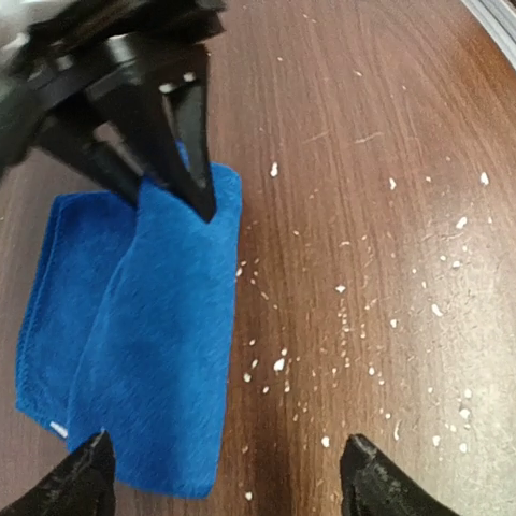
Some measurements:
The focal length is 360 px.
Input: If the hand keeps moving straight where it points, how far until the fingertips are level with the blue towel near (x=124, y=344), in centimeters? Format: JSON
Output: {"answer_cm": 4.3}
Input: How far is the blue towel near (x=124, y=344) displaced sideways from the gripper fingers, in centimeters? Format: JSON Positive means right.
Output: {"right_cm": -3.9}
